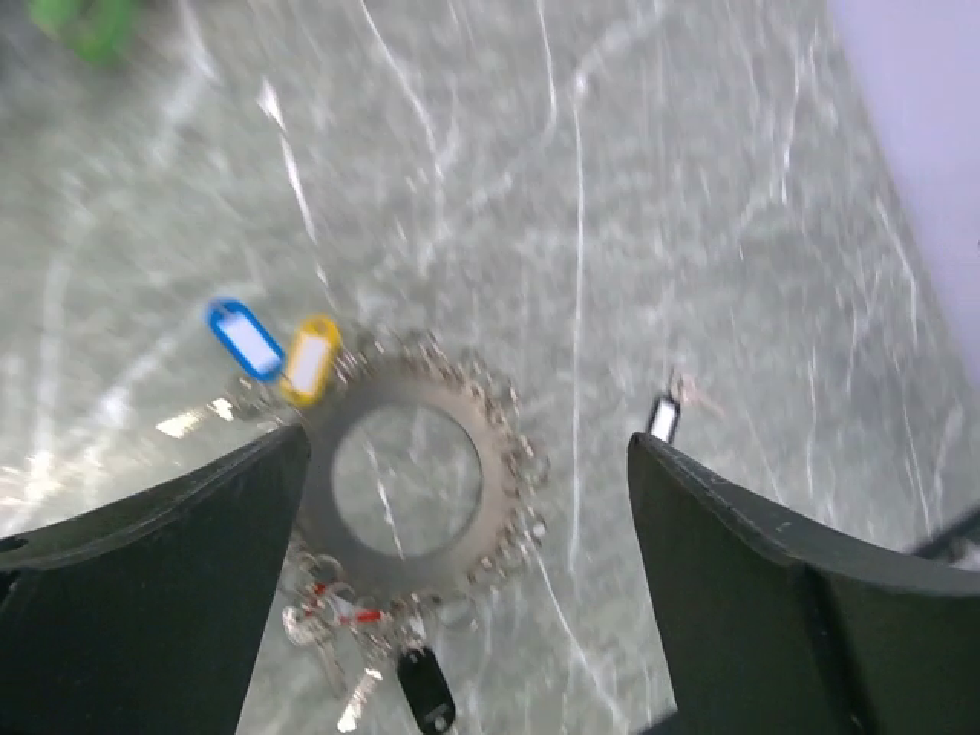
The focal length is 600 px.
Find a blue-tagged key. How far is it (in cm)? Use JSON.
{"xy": [233, 322], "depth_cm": 30.8}
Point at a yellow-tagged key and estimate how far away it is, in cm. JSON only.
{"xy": [314, 348], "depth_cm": 31.7}
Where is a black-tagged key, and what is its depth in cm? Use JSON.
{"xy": [420, 672], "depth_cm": 31.0}
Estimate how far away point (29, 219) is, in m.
0.283
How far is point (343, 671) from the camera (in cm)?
29.8
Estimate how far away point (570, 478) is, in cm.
37.6
